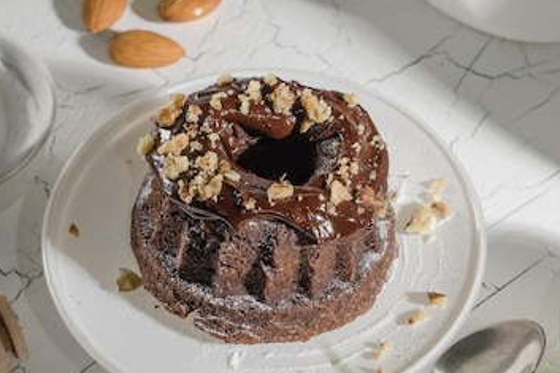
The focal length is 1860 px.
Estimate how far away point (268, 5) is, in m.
0.694
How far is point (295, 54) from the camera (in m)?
0.678
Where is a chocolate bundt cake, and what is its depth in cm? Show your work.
Location: (265, 208)
Endpoints: (202, 91), (329, 329)
Size in the image = √((329 − 202)² + (329 − 91)²) = 270 px
Physical size ≈ 8.3 cm
Depth = focal length × physical size / size in the image = 1860 × 8.3 / 270 = 57.2 cm
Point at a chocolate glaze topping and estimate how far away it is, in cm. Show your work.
Location: (273, 157)
Endpoints: (153, 132), (384, 176)
Size in the image = √((384 − 153)² + (176 − 132)²) = 235 px
Physical size ≈ 7.2 cm
Depth = focal length × physical size / size in the image = 1860 × 7.2 / 235 = 57.0 cm
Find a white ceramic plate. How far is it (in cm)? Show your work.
Location: (259, 365)
Endpoints: (46, 276), (478, 286)
Size in the image = √((478 − 46)² + (286 − 276)²) = 432 px
Physical size ≈ 13.3 cm
Depth = focal length × physical size / size in the image = 1860 × 13.3 / 432 = 57.3 cm
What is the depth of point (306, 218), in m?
0.549
